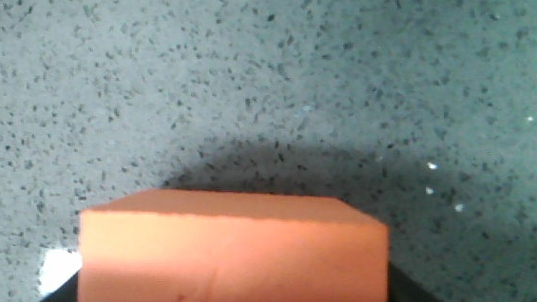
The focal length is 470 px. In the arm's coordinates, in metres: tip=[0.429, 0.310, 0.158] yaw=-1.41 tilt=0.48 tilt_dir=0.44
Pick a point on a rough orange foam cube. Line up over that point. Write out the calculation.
Rough orange foam cube: at (215, 292)
Where the gripper would land: (241, 281)
Gap right in the picture ≈ 0.000 m
Gap up in the picture ≈ 0.004 m
Picture right, in the arm's axes = (cos(yaw), sin(yaw)) = (cos(-1.41), sin(-1.41)) = (0.160, -0.987)
Picture up, in the arm's axes = (-sin(yaw), cos(yaw)) = (0.987, 0.160)
Move = gap right · picture right + gap up · picture up = 0.000 · (0.160, -0.987) + 0.004 · (0.987, 0.160) = (0.004, 0.001) m
Target = tip + move = (0.429, 0.310) + (0.004, 0.001) = (0.433, 0.311) m
Length of the move = √(0.004² + 0.001²) = 0.004 m
Lined up to begin with (within 0.02 m)? 0.004 < 0.02, so yes
